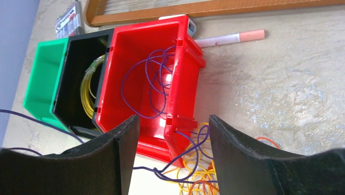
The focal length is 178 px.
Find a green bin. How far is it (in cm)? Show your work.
Position in the image: (40, 77)
Edges: (45, 41), (46, 122)
Size in pixels = √((46 − 45)² + (122 − 41)²) = 81 px
Real size ≈ 17.0 cm
Depth = focal length × real size ÷ size in pixels = 178 × 17.0 ÷ 81 = 37.4 cm
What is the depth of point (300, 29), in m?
0.211
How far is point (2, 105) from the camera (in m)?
0.600
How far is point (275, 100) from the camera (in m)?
0.212
